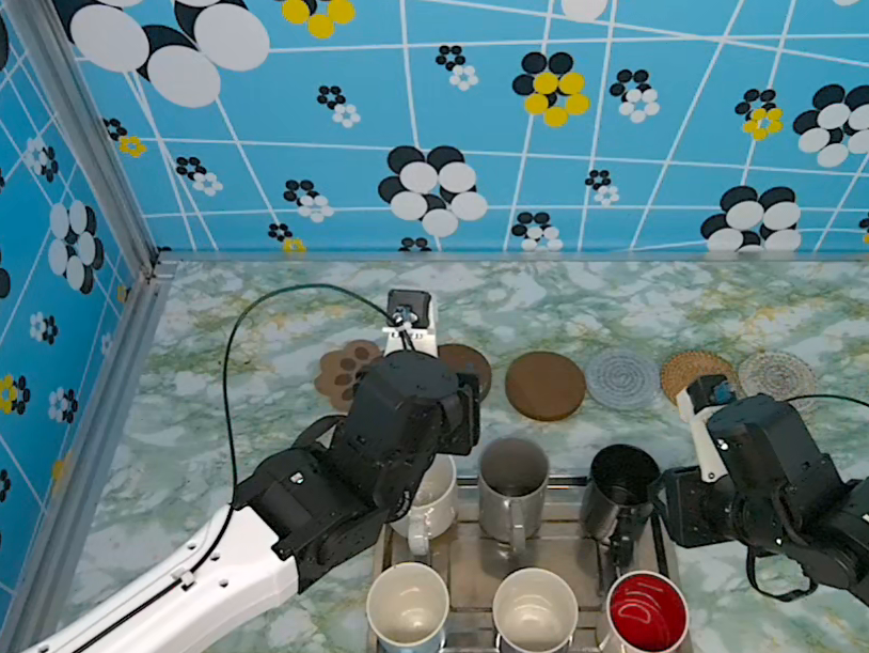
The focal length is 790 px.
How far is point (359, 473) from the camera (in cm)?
55.1
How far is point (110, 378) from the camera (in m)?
1.15
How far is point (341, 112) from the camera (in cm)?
108.0
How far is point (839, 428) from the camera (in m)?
1.03
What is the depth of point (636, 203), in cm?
120.5
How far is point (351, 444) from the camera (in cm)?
55.1
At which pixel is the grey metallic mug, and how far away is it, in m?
(511, 472), 0.888 m
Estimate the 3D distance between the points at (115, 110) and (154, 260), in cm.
26.6
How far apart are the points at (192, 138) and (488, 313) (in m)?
0.49
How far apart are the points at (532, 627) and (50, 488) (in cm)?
64.8
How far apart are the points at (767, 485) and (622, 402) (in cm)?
46.2
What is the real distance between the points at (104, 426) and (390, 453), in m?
0.68
